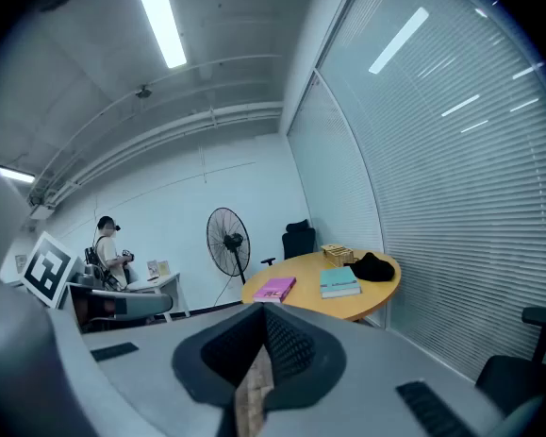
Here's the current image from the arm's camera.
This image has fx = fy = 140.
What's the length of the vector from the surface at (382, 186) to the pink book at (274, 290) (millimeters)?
900 millimeters.

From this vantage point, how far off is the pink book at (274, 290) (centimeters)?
67.1 centimeters.

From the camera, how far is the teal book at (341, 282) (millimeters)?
565 millimeters.

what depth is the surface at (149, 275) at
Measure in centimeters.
168.9 centimeters.

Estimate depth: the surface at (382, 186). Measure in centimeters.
78.5 centimeters.

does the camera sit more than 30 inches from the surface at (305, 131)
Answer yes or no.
Yes.

